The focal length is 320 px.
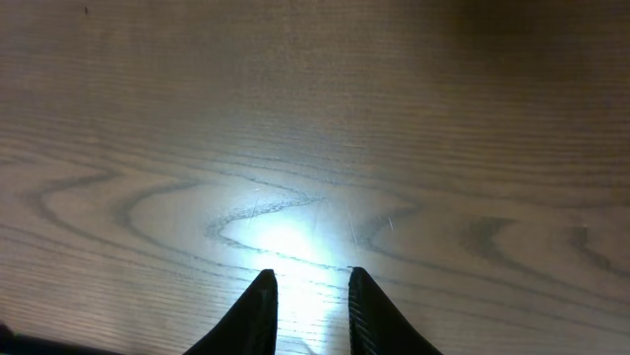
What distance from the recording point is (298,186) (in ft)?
0.919

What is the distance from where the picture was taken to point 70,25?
0.281m

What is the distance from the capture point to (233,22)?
0.859ft

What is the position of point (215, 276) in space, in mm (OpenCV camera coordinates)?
(-94, 97, 308)

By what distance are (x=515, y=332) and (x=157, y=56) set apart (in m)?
0.394

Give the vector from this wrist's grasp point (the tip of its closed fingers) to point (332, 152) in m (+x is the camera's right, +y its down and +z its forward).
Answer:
(0.017, -0.055, 0.176)

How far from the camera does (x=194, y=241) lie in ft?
0.998

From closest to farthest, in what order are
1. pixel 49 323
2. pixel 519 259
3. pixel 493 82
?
1. pixel 493 82
2. pixel 519 259
3. pixel 49 323

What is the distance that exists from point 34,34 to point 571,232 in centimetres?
49.4

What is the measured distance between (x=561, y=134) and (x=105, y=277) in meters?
0.435

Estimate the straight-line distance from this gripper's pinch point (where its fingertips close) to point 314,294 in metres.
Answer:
0.216

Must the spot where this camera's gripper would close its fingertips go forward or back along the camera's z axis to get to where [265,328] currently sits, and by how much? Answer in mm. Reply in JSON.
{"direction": "back", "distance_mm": 21}

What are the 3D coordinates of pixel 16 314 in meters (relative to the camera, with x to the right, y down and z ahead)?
(-0.327, 0.152, 0.351)

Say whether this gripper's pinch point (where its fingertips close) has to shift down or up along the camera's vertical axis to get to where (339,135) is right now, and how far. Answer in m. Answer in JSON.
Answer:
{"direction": "up", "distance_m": 0.069}

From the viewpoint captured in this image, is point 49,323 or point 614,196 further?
point 49,323

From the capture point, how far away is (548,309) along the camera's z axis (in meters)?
0.269

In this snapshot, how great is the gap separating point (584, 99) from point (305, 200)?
0.229 meters

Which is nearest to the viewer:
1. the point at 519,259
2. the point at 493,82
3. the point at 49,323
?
the point at 493,82

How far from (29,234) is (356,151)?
347mm

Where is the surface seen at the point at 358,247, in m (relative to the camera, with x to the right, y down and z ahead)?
(0.041, 0.063, 0.283)

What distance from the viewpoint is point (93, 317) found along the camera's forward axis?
1.108 feet

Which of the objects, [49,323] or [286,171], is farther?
[49,323]

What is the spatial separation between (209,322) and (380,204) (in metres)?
0.208

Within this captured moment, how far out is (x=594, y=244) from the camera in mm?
255

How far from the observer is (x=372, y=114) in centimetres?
26.1

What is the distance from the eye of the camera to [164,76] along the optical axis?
0.278 m
